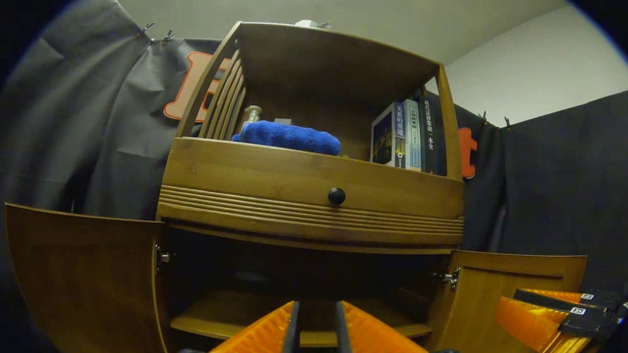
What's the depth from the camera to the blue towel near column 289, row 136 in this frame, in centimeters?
Approximately 39.8 centimeters.
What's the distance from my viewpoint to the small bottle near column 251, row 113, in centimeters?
Approximately 60.4 centimeters.
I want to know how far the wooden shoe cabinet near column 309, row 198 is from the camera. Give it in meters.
Approximately 0.335 meters.
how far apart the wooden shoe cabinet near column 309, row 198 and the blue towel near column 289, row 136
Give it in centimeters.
Approximately 13.7 centimeters.
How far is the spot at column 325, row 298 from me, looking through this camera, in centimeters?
Approximately 58.9 centimeters.
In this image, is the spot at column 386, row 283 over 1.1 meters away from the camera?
No.
